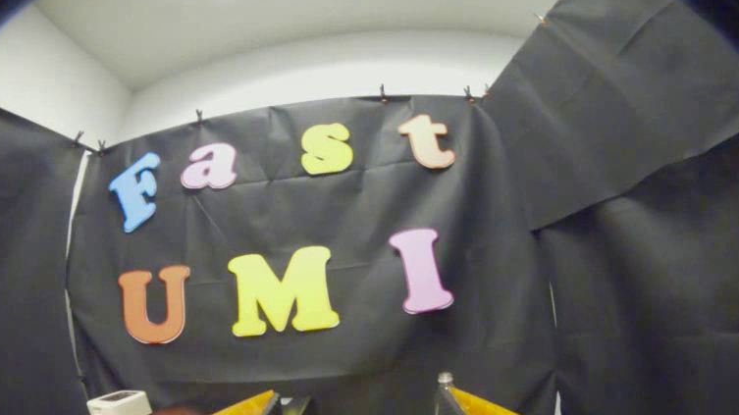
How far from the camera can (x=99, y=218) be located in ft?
3.29

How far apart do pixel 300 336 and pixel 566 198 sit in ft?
3.27

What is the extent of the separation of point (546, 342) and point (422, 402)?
49.1cm

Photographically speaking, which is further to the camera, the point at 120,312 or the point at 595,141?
the point at 120,312

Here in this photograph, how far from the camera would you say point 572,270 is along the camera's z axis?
83.0cm

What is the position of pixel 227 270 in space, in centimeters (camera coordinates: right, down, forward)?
(-50.0, 23.2, 100.0)

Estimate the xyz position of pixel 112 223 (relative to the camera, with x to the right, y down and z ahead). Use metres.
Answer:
(-1.099, -0.001, 1.020)

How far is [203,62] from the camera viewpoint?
1.99 m

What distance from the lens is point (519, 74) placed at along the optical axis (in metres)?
1.05

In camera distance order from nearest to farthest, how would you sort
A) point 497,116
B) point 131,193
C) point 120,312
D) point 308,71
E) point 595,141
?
point 595,141, point 120,312, point 131,193, point 497,116, point 308,71

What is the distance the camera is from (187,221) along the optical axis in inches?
41.56

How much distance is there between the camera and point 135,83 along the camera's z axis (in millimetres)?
1836

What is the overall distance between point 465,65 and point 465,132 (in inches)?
29.71

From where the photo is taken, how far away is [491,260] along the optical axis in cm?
102.5

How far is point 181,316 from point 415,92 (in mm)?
1489

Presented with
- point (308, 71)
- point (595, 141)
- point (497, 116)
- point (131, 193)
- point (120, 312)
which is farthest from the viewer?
point (308, 71)

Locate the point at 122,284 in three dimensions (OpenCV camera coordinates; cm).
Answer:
(-96.8, 27.5, 91.1)

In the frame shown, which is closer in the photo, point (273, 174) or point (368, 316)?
point (368, 316)

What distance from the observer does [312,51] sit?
1.84m

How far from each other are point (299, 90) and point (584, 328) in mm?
1698

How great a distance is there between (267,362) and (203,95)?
5.905 feet

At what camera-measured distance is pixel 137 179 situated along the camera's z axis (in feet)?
3.67

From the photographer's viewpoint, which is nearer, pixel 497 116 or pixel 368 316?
pixel 368 316
